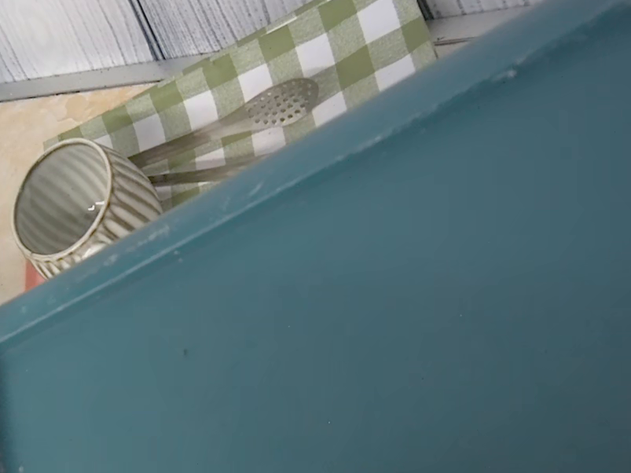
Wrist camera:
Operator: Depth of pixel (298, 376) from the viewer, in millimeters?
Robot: approximately 106mm
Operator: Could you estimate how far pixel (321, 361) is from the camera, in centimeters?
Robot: approximately 10.7cm
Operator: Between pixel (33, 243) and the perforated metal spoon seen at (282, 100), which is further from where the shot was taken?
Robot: the perforated metal spoon seen at (282, 100)
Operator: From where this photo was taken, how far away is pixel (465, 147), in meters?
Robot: approximately 0.117m
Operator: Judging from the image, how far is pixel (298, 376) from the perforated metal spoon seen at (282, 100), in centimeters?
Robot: approximately 33.4cm
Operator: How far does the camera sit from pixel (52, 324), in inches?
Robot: approximately 4.8in
